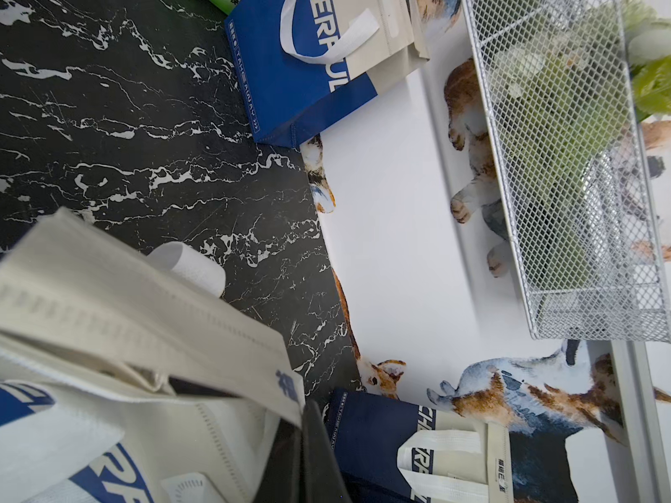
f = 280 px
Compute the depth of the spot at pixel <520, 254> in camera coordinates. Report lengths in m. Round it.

Looks like 0.36 m.

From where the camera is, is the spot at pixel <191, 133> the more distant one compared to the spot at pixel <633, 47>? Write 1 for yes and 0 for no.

1

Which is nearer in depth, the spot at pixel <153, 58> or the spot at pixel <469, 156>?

The spot at pixel <153, 58> is closer to the camera.

